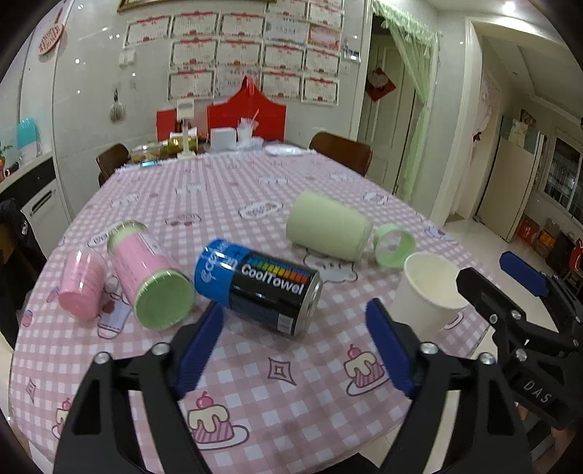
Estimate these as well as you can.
Quick one: is the cooltowel can under 3 centimetres wide?
A) Yes
B) No
Answer: B)
Which sits further from the lens, the green tumbler or the pink canister?
A) the green tumbler
B) the pink canister
Answer: A)
Estimate depth: the cooltowel can.
A) 34.3 centimetres
B) 9.6 centimetres
C) 18.2 centimetres
D) 64.7 centimetres
Answer: C)
